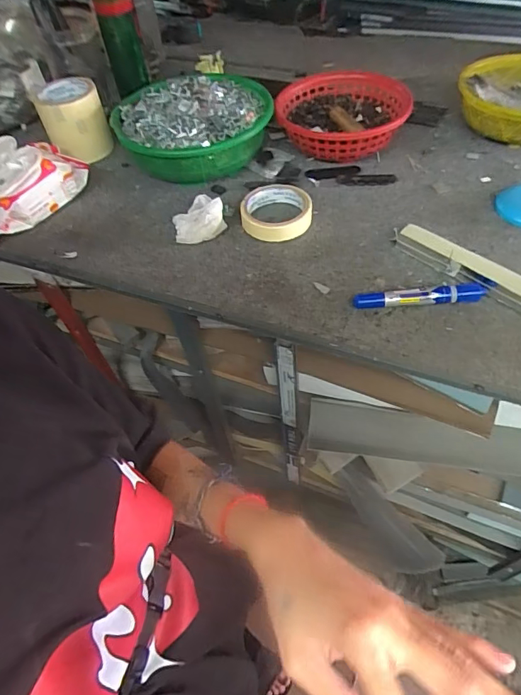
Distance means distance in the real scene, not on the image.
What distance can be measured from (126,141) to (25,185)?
0.139m

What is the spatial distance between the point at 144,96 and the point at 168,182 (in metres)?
0.133

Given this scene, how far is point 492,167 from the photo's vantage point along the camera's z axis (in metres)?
0.648

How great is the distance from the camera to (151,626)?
1.309 feet

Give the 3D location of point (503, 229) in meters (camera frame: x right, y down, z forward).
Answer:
(0.301, -0.146, 0.570)

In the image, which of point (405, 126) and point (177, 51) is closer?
point (405, 126)

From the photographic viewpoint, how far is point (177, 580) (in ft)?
1.440

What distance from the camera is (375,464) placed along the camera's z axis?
764 mm

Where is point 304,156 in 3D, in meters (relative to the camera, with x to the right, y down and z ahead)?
(0.064, -0.280, 0.674)

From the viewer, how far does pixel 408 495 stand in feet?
2.660

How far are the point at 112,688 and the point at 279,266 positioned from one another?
42.3 cm

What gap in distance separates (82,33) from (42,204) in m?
0.292

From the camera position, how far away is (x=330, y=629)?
22.9 centimetres

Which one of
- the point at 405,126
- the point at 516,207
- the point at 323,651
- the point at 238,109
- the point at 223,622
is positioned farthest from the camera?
the point at 405,126

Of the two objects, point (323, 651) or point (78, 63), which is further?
point (78, 63)

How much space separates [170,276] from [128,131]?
22.5 cm

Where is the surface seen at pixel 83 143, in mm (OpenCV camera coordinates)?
(-255, -294, 662)

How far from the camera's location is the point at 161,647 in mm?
403

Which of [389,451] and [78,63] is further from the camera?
[78,63]

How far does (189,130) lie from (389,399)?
438 millimetres

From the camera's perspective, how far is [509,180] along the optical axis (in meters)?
0.624

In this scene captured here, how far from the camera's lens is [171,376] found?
38.13 inches

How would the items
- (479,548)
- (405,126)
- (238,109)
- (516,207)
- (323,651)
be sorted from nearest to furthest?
(323,651), (516,207), (238,109), (405,126), (479,548)
